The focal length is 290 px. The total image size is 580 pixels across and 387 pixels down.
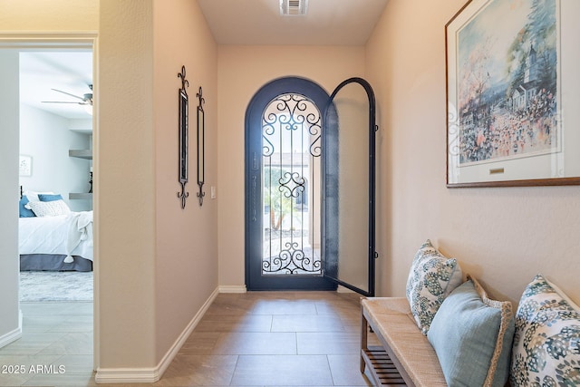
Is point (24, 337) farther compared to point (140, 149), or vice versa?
point (24, 337)

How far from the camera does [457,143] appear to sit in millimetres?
1518

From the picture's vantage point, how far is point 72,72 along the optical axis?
4102 millimetres

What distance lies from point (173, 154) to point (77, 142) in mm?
6459

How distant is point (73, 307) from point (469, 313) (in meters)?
3.37

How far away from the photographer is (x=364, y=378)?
172cm

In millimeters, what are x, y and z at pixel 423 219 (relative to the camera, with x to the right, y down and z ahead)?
(883, 174, 1915)

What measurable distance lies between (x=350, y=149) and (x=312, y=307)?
1593 mm

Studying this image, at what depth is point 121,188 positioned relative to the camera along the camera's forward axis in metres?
1.67

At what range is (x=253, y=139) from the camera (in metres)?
3.23

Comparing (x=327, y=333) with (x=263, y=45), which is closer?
(x=327, y=333)

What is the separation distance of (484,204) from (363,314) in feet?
3.10

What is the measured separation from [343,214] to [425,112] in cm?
139

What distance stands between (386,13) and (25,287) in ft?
16.0

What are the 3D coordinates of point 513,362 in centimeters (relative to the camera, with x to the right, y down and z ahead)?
(73, 55, 95)

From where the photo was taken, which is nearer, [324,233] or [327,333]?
[327,333]

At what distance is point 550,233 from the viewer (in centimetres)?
100

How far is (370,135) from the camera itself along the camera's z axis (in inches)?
104

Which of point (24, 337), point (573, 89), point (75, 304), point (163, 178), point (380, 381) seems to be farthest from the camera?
point (75, 304)

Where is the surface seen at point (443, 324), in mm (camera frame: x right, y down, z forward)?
(610, 522, 1152)

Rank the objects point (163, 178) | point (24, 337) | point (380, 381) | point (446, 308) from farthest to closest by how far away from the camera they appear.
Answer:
point (24, 337), point (163, 178), point (380, 381), point (446, 308)

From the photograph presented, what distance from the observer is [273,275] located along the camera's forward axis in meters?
3.27

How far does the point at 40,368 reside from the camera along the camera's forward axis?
1.83 meters
